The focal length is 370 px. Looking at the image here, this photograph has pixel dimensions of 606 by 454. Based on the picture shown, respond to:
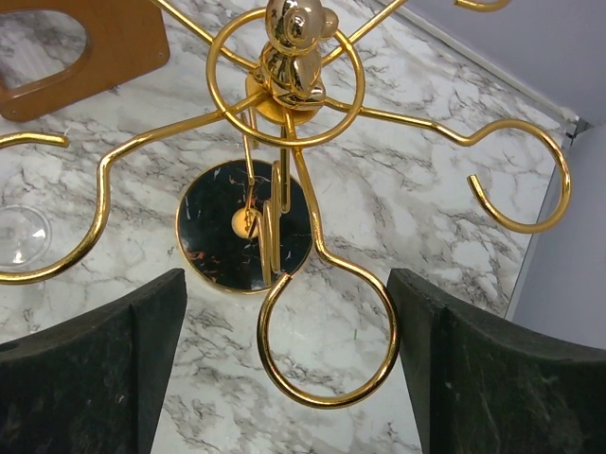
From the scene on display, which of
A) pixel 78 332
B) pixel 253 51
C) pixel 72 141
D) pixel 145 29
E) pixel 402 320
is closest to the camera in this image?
pixel 78 332

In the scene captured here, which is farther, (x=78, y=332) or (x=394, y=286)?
(x=394, y=286)

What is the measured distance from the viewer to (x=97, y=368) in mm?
83

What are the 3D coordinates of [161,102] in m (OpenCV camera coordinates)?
(-0.174, -0.153, 0.449)

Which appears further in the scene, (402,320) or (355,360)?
(355,360)

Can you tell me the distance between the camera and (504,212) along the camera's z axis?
20.12 inches

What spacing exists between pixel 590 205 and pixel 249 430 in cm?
52.3

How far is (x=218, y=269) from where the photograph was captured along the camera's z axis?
39.8 cm

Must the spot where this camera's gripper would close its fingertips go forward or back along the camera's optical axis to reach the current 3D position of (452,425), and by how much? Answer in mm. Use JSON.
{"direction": "back", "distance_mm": 59}

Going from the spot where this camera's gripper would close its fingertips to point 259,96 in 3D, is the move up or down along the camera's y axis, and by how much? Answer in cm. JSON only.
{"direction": "up", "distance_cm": 7.5}

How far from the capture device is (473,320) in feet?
0.296

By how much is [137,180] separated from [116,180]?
0.073 ft

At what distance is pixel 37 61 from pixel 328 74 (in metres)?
0.353

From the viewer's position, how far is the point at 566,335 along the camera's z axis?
43.0 centimetres

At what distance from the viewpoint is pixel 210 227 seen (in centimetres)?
40.6

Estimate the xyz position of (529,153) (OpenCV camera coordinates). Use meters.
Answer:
(0.332, -0.111, 0.544)

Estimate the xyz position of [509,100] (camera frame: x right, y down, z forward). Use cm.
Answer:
(31.2, -19.5, 56.1)

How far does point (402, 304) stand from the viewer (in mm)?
131

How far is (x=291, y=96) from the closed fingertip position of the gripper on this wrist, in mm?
73

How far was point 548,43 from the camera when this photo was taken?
51.8cm

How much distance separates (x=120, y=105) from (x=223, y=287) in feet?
0.821

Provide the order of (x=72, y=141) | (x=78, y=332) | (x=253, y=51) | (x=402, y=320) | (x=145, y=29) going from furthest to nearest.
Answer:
(x=253, y=51) → (x=72, y=141) → (x=145, y=29) → (x=402, y=320) → (x=78, y=332)

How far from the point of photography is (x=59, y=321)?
0.374m

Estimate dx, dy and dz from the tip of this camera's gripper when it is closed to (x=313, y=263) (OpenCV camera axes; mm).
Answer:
(18, 23, 292)

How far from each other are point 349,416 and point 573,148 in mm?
537

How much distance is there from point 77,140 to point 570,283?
61.4 centimetres
